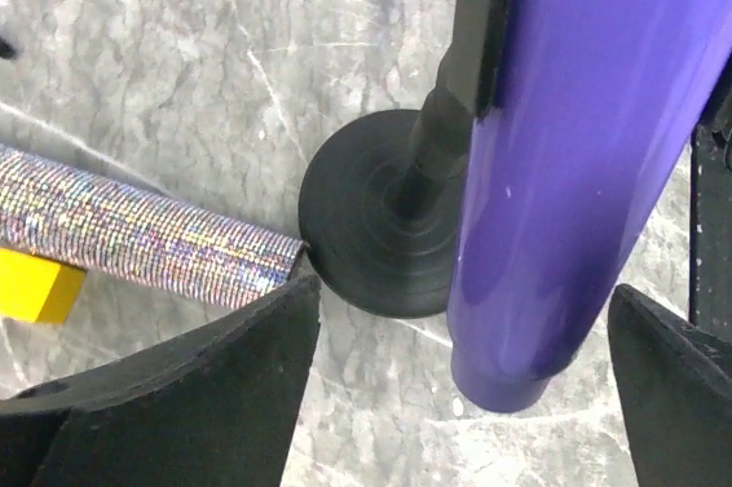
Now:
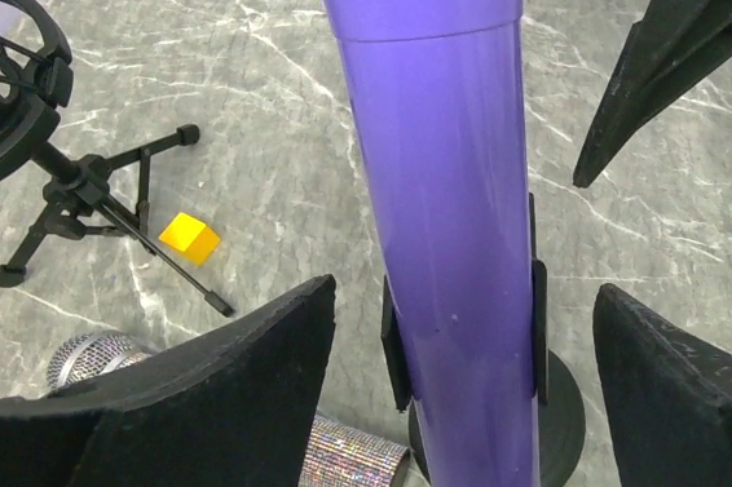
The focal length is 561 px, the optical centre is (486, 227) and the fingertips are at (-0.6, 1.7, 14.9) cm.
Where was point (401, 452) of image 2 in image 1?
[296, 247]
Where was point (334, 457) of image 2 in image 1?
[205, 252]
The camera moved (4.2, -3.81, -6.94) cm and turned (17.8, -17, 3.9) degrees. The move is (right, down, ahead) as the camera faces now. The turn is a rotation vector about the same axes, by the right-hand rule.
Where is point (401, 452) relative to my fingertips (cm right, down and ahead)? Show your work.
In image 1: (296, 247)
Lens distortion: small
Corrected for the turn = (296, 247) rotated by (-17.8, 17, -3.9) degrees = (472, 432)
Parallax in x = 472 - 401 = 71 px
Pixels from centre = 472 - 486 = -14 px
Depth = (focal length * move right - pixels from centre * move ahead) / parallax = (561 * 4.2 - (-14) * (-6.94)) / 71 = (2356.2 - 97.16) / 71 = 2259.04 / 71 = 31.8 cm
Right of the camera = (x - centre x) * depth / focal length = (401 - 486) * 31.8 / 561 = -4.8 cm
Down from the camera = (y - centre y) * depth / focal length = (452 - 227) * 31.8 / 561 = 12.8 cm
From the fingertips = (right, down, depth) - fingertips = (-4.8, 12.8, 31.8) - (-0.6, 1.7, 14.9) = (-4.2, 11.1, 16.9) cm
Is that point where the fingertips would close? no
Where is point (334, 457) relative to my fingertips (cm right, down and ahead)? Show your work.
In image 1: (205, 252)
Lens distortion: small
Corrected for the turn = (205, 252) rotated by (-17.8, 17, -3.9) degrees = (389, 438)
Parallax in x = 389 - 334 = 55 px
Pixels from centre = 389 - 486 = -97 px
Depth = (focal length * move right - pixels from centre * move ahead) / parallax = (561 * 4.2 - (-97) * (-6.94)) / 55 = (2356.2 - 673.18) / 55 = 1683.02 / 55 = 30.6 cm
Right of the camera ~ -8.4 cm
Down from the camera ~ 12.8 cm
From the fingertips = (right, down, depth) - fingertips = (-8.4, 12.8, 30.6) - (-0.6, 1.7, 14.9) = (-7.8, 11.1, 15.7) cm
Is that point where the fingertips would close? no
